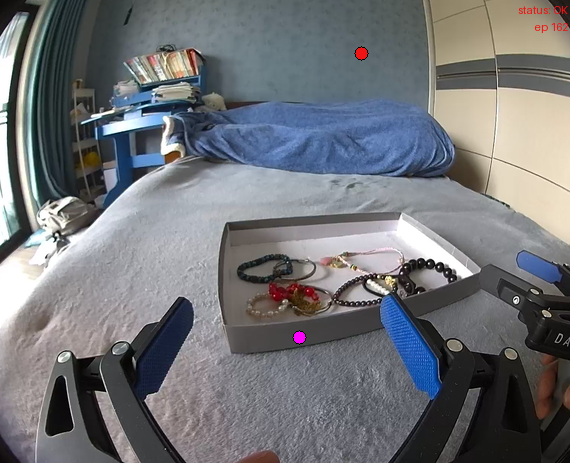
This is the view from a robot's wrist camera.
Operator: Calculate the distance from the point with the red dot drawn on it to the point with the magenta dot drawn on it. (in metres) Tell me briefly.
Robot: It comes to 2.103 m.
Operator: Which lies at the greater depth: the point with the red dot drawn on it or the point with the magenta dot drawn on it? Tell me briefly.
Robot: That's the point with the red dot drawn on it.
